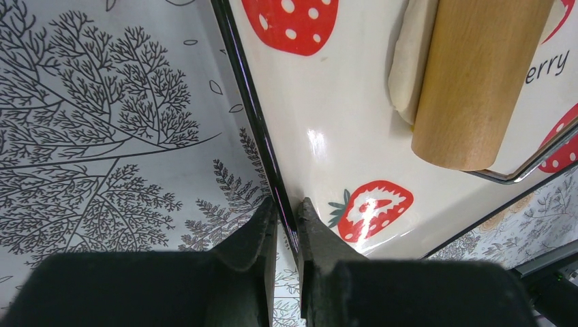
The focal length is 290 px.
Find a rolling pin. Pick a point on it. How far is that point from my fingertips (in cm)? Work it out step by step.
Where the fingertips would meet: pixel (286, 203), depth ≈ 14.9 cm
Rolling pin: pixel (487, 30), depth ≈ 12.4 cm
Forward = object depth − fingertip depth = 12.4 − 14.9 = -2.5 cm
Right of the fingertips ≈ 8.6 cm
Down from the fingertips ≈ -7.7 cm
Distance = √(forward² + right² + down²) = √((-2.5)² + 8.6² + (-7.7)²) = 11.8 cm
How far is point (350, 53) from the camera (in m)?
0.13
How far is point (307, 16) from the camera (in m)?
0.12
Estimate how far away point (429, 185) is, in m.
0.20
